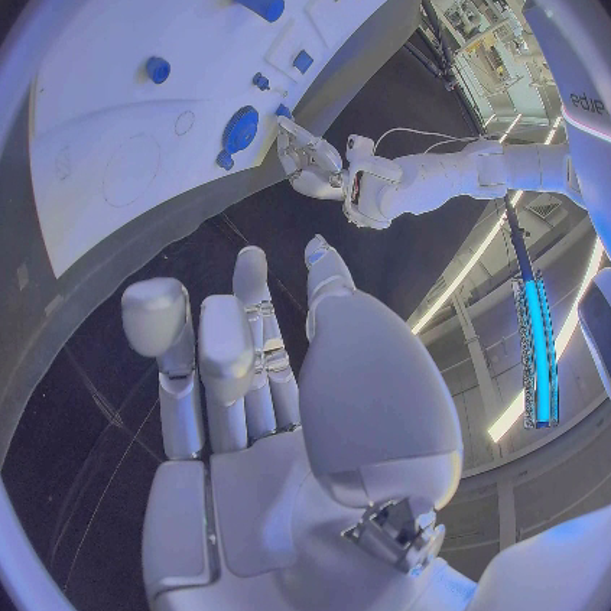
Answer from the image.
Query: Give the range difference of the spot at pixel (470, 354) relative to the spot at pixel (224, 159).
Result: ~1674 millimeters
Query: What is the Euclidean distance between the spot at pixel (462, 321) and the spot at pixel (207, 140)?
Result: ~2810 millimeters
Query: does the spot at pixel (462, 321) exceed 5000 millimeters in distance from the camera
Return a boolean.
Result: false
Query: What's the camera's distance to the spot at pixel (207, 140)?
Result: ~189 millimeters
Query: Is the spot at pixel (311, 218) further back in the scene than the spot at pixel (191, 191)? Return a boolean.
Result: true
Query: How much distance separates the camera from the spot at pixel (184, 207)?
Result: ~261 millimeters
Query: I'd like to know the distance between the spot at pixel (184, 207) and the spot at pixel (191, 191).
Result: ~24 millimeters
